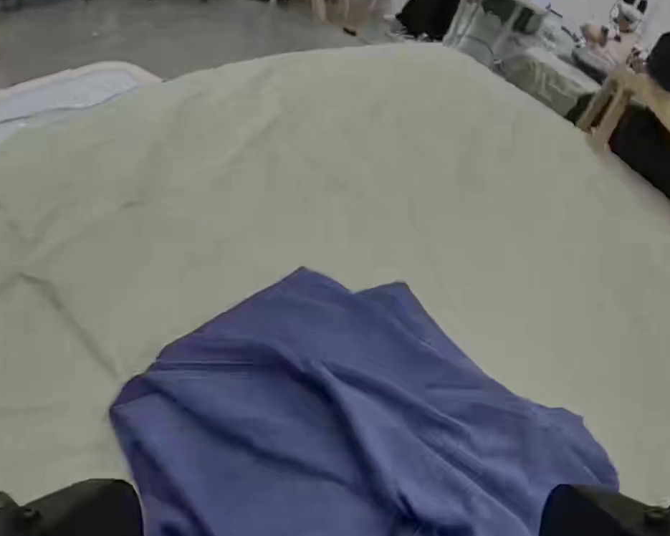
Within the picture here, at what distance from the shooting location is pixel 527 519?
0.568 feet

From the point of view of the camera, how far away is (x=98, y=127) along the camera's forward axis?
0.288 metres

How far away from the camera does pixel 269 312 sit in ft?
0.718

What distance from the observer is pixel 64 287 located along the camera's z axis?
19.1 centimetres

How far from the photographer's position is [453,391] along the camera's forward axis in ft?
0.713

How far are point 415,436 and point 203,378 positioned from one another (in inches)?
4.27

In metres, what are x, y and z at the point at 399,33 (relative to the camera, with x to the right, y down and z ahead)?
(0.542, -2.036, 3.139)

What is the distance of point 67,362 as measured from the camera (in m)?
0.167

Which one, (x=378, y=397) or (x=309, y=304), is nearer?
(x=378, y=397)

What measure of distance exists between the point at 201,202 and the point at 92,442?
6.58 inches

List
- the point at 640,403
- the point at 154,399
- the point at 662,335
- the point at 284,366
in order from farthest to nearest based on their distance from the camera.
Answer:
the point at 662,335
the point at 640,403
the point at 284,366
the point at 154,399

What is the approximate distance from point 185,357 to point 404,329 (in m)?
0.125

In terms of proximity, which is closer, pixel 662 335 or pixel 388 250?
pixel 388 250

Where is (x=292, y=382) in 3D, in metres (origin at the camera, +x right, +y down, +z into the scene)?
(-0.021, 0.056, 0.193)

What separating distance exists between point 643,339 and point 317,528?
0.359 m

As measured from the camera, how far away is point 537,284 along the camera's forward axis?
1.043 feet

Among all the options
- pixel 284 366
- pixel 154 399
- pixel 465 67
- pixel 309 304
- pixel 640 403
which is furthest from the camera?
pixel 465 67

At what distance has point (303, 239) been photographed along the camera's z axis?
0.268m

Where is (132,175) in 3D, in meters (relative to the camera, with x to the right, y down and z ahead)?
(-0.143, -0.067, 0.263)

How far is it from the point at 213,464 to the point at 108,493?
0.287 ft

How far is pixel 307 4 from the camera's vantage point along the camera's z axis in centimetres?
276.9

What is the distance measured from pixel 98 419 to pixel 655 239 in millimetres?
734

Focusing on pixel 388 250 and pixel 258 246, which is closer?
pixel 258 246
